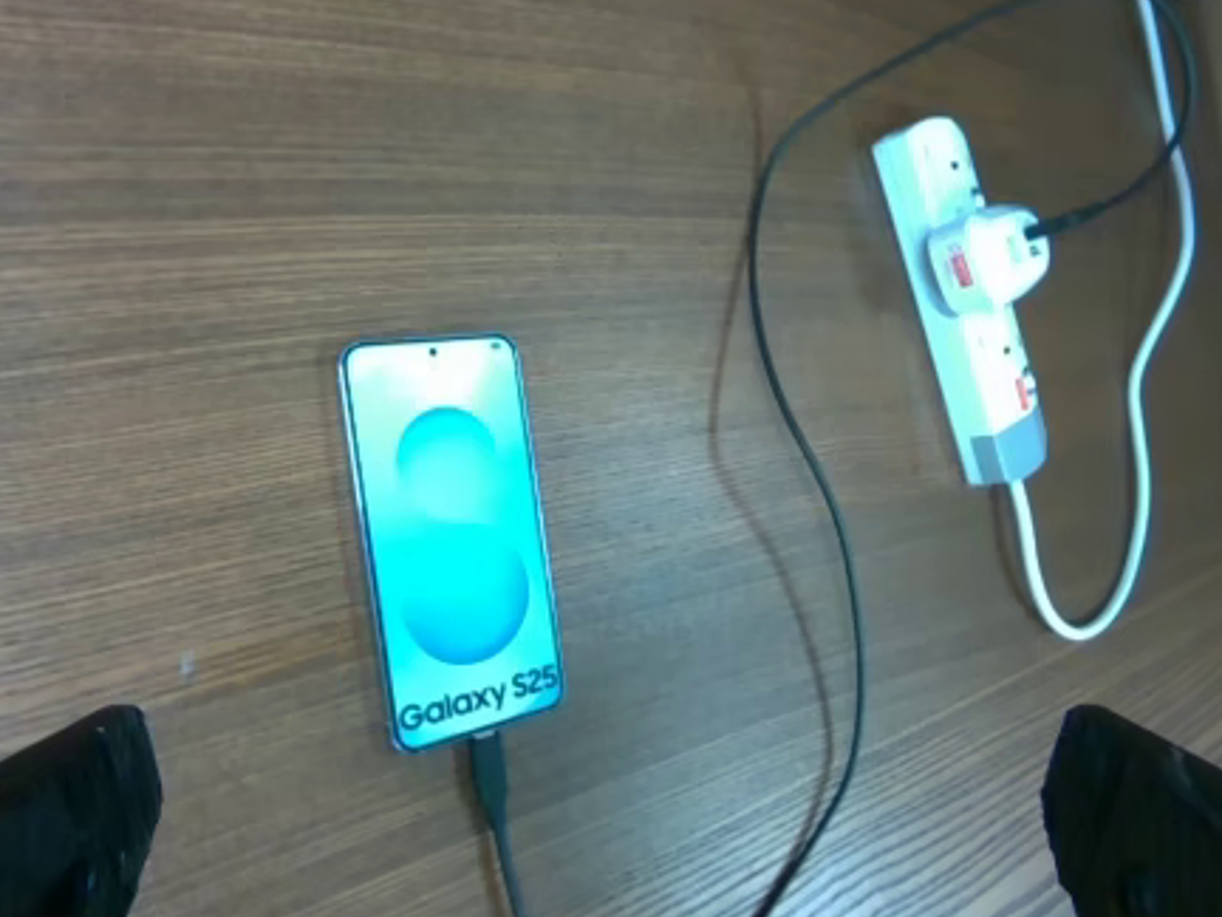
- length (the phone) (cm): 14.2
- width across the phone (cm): 6.8
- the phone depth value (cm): 33.6
